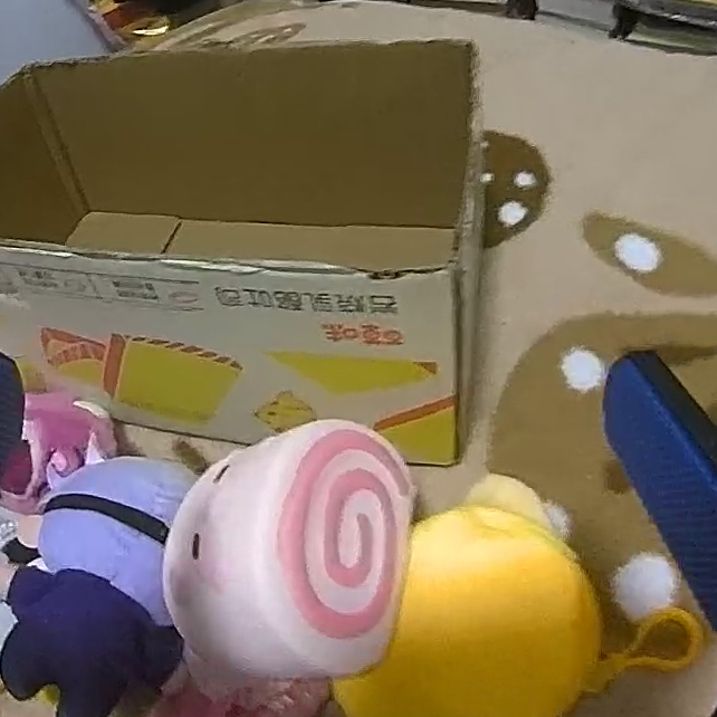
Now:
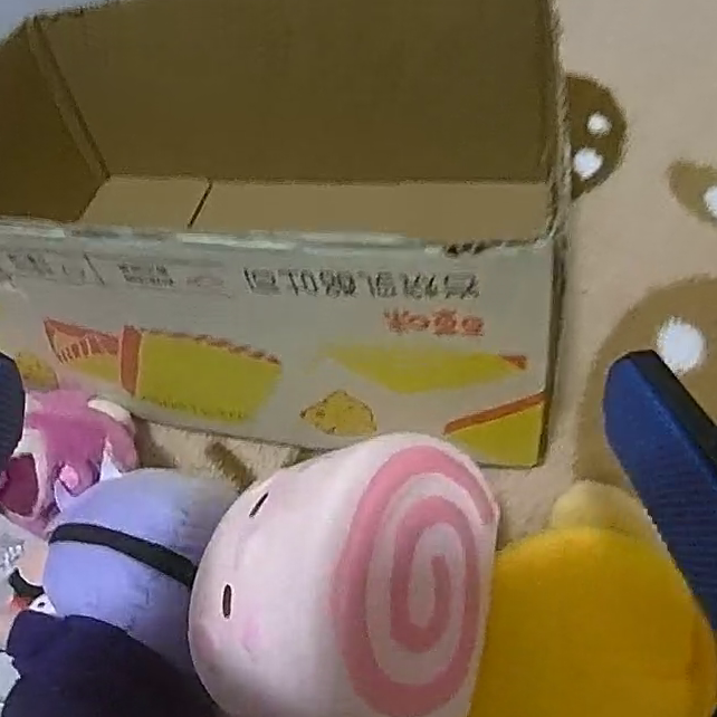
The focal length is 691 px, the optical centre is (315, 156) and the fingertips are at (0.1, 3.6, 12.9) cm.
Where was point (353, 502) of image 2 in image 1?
[294, 468]
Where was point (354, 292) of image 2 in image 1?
[300, 307]
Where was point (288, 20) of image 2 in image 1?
[254, 82]
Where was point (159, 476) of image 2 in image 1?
[136, 460]
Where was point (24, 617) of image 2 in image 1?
[22, 572]
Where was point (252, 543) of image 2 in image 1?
[216, 503]
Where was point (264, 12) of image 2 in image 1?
[233, 75]
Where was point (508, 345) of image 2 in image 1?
[422, 354]
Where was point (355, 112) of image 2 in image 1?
[308, 163]
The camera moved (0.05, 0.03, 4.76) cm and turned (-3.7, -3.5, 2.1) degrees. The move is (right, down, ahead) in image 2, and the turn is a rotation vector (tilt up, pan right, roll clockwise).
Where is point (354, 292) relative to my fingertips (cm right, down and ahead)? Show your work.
In image 1: (300, 307)
Lens distortion: small
Without the rotation = (300, 307) rotated by (3.7, 3.5, -2.1) degrees = (347, 261)
Parallax in y = 261 - 292 = -31 px
Pixels from centre = 261 - 156 = 105 px
Depth = (focal length * move down - pixels from centre * move ahead) / parallax = (691 * 0.03 - 105 * 4.76) / (-31) = (20.73 - 499.8) / (-31) = -479.07 / (-31) = 15.5 cm
Right of the camera = (x - centre x) * depth / focal length = (354 - 315) * 15.5 / 691 = 0.9 cm
Down from the camera = (y - centre y) * depth / focal length = (292 - 156) * 15.5 / 691 = 3.1 cm
Offset = (right, down, depth) - fingertips = (0.9, 3.1, 15.5) - (0.1, 3.6, 12.9) = (0.8, -0.5, 2.6) cm
Between the fingers? no
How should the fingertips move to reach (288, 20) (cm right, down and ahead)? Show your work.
In image 1: (254, 82)
Lens distortion: too large to triangulate
Depth ~ 28.1 cm
Right of the camera = (x - centre x) * depth / focal length = (288 - 315) * 28.1 / 691 = -1.1 cm
Down from the camera = (y - centre y) * depth / focal length = (20 - 156) * 28.1 / 691 = -5.5 cm
Offset = (right, down, depth) - fingertips = (-1.1, -5.5, 28.1) - (0.1, 3.6, 12.9) = (-1.2, -9.1, 15.2) cm
Between the fingers? no
